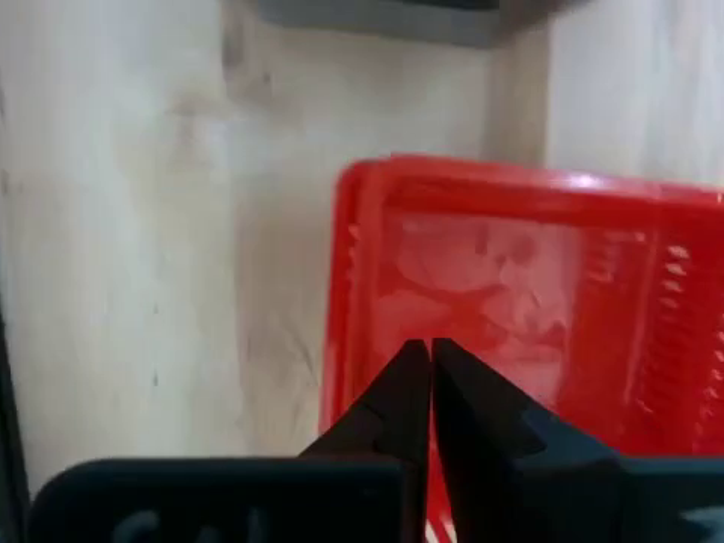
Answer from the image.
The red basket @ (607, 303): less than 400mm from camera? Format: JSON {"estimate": true}
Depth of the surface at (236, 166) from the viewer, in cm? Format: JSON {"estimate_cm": 20.4}
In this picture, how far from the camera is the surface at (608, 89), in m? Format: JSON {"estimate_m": 0.207}
